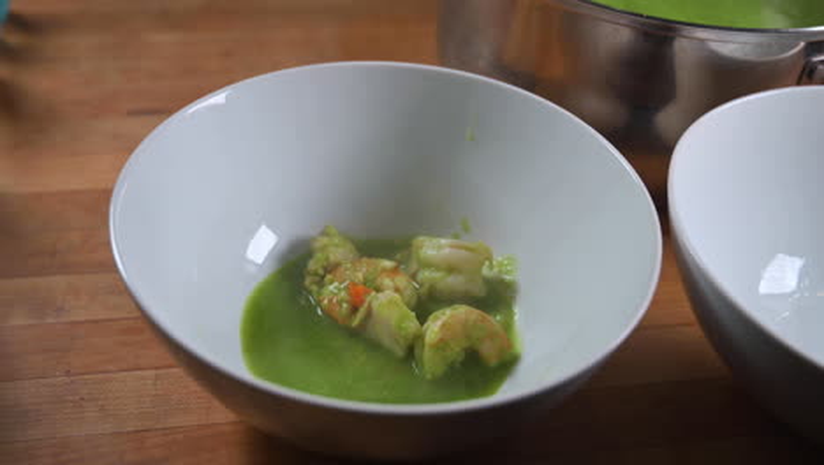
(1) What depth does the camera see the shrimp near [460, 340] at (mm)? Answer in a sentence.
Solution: The distance between the lens and the shrimp near [460, 340] is 387 millimetres.
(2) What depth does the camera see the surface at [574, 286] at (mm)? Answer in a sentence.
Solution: The distance between the lens and the surface at [574, 286] is 407 millimetres.
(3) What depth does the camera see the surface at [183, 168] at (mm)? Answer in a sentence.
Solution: The distance between the lens and the surface at [183, 168] is 412 millimetres.
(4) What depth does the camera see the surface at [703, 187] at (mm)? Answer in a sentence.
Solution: The distance between the lens and the surface at [703, 187] is 435 millimetres.
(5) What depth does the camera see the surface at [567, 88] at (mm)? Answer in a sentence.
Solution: The distance between the lens and the surface at [567, 88] is 466 millimetres.
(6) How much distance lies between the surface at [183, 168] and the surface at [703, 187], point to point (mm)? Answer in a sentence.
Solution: The surface at [183, 168] and the surface at [703, 187] sit about 189 millimetres from each other.
